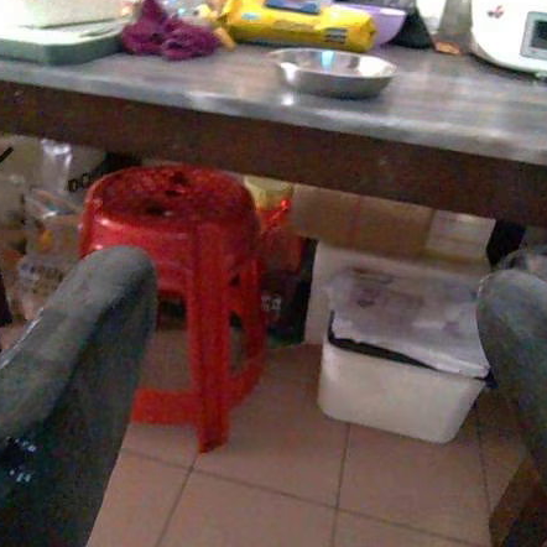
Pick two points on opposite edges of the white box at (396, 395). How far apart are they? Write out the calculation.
Actual size ≈ 29.6 cm
Endpoints: (321, 375), (465, 415)
Apparent size = √((465 − 321)² + (415 − 375)²) = 149 px
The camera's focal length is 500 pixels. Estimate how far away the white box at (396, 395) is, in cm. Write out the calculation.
Distance from the camera = focal length × actual size / apparent size = 500 × 29.6 / 149 = 99.3 cm
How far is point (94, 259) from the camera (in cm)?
8.9
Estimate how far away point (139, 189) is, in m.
0.895
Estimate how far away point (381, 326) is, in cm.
94.6
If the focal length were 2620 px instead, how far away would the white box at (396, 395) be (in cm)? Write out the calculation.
Distance from the camera = focal length × actual size / apparent size = 2620 × 29.6 / 149 = 520.5 cm
